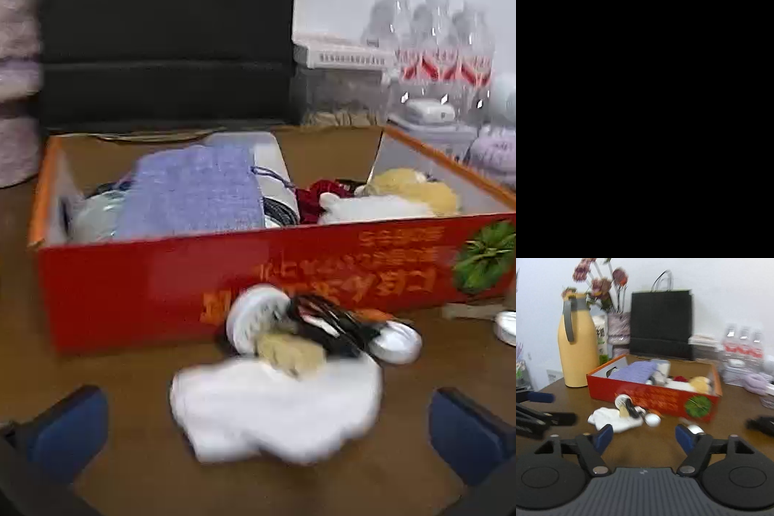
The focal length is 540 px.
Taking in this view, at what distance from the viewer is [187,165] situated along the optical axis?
0.395 meters

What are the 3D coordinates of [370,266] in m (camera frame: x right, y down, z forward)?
(0.067, 0.005, 0.322)

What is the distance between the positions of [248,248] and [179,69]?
298 mm

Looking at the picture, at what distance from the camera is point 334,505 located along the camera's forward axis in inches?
8.38

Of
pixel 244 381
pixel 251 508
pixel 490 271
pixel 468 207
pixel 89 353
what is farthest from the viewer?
pixel 468 207

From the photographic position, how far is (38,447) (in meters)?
0.102

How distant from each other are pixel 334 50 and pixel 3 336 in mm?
392

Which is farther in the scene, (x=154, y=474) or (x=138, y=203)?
(x=138, y=203)

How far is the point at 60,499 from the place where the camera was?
7.1 centimetres

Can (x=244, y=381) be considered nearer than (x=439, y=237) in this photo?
Yes

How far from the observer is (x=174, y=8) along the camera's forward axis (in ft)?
1.588

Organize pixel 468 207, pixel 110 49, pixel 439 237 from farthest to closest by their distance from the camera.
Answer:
pixel 110 49 → pixel 468 207 → pixel 439 237

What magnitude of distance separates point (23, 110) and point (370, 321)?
408 millimetres

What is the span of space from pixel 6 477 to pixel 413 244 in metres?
0.287

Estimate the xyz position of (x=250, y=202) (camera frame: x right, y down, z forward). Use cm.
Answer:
(-0.5, -3.8, 36.8)

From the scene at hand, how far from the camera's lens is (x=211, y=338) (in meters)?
0.313

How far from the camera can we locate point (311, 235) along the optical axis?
11.75 inches

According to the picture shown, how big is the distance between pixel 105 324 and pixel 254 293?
0.084 m

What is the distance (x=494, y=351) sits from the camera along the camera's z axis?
1.038 feet

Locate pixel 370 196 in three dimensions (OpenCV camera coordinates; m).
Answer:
(0.086, -0.047, 0.404)

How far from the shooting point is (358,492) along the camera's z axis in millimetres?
219

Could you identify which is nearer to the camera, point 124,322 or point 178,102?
point 124,322

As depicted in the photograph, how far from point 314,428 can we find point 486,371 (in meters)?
0.125
